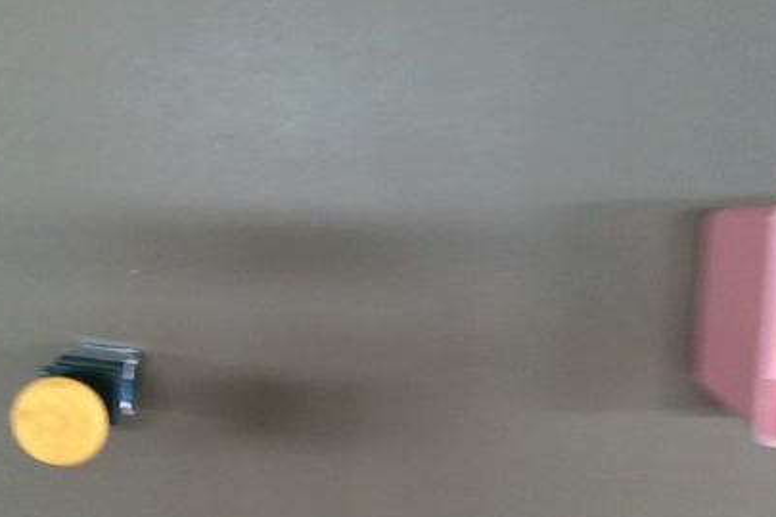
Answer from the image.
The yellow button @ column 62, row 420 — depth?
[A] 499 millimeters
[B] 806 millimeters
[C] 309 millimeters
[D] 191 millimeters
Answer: [C]
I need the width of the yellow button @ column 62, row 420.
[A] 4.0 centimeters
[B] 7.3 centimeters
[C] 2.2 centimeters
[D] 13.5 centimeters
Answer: [A]
